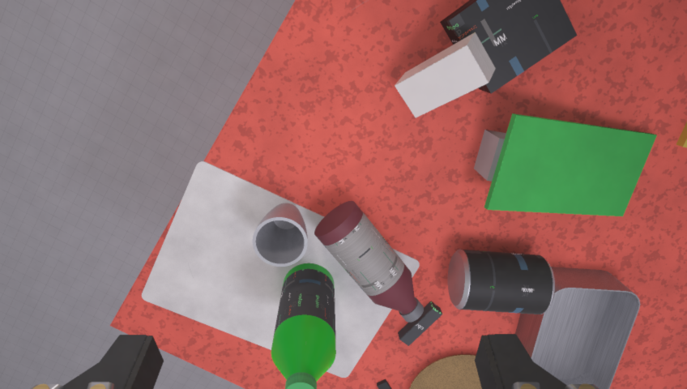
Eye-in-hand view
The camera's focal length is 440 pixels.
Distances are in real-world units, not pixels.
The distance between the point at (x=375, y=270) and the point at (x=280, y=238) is 12.2 cm.
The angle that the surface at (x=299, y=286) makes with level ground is 90 deg.
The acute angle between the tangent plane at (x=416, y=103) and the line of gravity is 56 deg.
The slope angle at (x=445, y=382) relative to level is 0 deg.
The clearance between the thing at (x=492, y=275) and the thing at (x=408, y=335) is 3.0 cm.
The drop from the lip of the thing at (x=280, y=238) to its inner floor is 6.9 cm.
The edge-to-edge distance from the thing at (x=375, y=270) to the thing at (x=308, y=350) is 2.9 cm.
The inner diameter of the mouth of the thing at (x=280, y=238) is 5.3 cm.
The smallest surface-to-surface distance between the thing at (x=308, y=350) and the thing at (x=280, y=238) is 3.9 cm.
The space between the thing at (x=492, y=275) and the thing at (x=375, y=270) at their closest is 3.5 cm.
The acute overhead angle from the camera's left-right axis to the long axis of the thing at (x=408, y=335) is 50 deg.
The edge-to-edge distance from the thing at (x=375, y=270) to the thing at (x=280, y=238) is 1.1 cm.
